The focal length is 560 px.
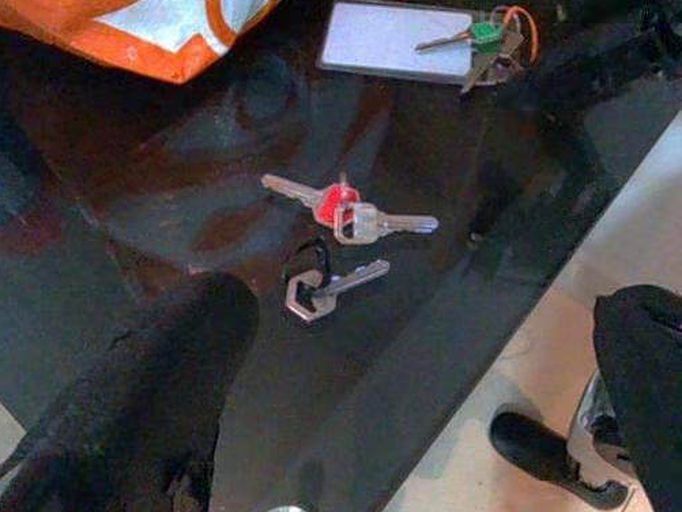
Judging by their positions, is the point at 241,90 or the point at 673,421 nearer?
the point at 673,421

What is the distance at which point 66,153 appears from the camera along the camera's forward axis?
28.4cm

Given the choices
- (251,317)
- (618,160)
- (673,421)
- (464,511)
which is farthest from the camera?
(464,511)

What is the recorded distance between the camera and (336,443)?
8.41 inches

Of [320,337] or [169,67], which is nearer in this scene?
[320,337]

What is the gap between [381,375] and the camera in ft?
0.74

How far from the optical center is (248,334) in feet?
0.33

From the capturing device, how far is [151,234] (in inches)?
10.24

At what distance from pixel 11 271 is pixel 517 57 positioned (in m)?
0.27

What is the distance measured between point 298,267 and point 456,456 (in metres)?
0.59

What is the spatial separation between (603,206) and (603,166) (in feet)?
0.07

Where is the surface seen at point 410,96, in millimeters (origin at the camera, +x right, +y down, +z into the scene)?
(36, -83, 291)

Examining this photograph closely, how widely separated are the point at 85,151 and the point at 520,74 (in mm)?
227

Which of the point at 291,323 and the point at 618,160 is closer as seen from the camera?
the point at 291,323

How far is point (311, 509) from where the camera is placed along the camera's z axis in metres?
0.20

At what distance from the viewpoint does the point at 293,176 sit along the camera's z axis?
0.27 m

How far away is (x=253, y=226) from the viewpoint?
0.26m

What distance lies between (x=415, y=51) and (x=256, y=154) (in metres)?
0.11

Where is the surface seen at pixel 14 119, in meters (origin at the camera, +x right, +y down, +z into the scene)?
(-0.167, -0.070, 0.295)

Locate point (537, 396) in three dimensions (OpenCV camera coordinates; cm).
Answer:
(27.8, 20.1, 77.3)

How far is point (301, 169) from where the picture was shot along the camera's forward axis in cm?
27.3

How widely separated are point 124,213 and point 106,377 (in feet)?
0.70

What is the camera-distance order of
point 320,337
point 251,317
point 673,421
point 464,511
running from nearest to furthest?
point 673,421
point 251,317
point 320,337
point 464,511
